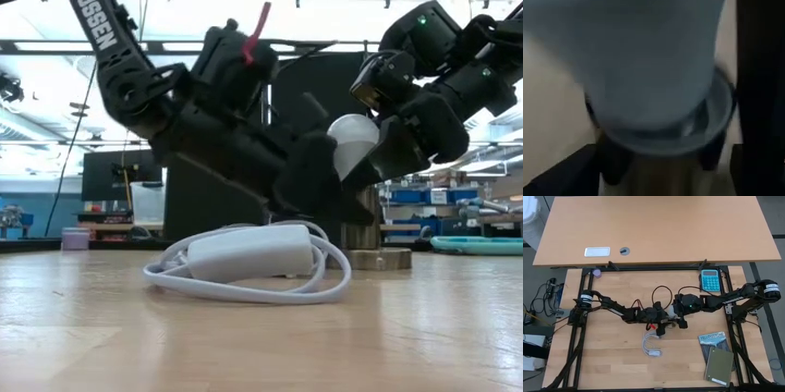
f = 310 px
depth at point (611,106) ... 7.8 centimeters.
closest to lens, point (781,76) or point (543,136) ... Point (781,76).
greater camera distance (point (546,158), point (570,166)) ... Point (546,158).
